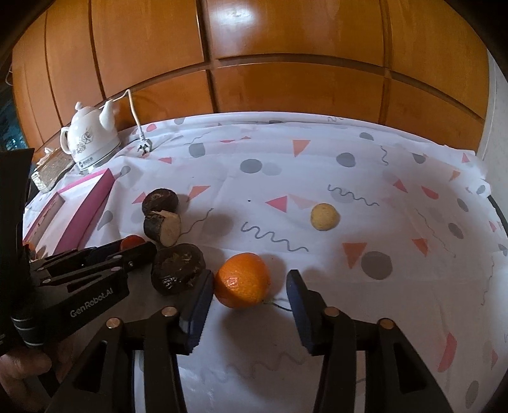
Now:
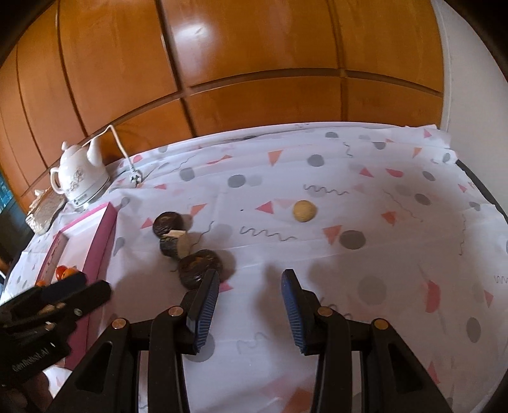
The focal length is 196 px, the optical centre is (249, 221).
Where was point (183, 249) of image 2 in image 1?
[168, 234]
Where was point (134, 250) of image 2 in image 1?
[119, 228]
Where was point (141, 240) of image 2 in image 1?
[129, 217]
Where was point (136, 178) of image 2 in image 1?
[144, 147]
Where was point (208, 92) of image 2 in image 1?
[237, 67]
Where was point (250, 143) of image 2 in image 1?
[275, 127]
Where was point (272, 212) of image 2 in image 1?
[285, 210]
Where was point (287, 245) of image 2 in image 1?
[296, 257]
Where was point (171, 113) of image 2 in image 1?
[194, 85]
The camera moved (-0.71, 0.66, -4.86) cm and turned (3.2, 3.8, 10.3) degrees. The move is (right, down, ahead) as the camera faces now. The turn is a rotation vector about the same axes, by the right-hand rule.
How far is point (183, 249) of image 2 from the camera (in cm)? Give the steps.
Match in image 1: (168, 234)
Lens distortion: too large to triangulate
Estimated depth ≈ 21.0 cm
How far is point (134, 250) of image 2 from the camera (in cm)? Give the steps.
Match in image 1: (119, 228)
Lens distortion: too large to triangulate
Estimated depth ≈ 23.7 cm
